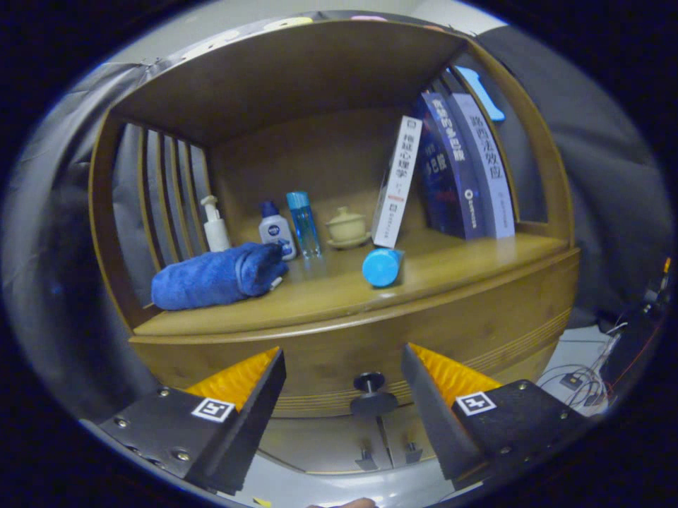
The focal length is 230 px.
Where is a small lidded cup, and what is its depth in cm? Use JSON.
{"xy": [347, 228], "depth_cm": 39.7}
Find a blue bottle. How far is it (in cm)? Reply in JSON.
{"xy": [304, 222], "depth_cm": 41.7}
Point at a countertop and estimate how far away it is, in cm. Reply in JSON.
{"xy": [323, 296], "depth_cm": 20.8}
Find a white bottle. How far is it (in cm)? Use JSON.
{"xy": [275, 233], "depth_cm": 43.1}
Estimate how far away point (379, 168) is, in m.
0.475
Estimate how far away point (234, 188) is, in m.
0.470
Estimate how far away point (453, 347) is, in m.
0.168
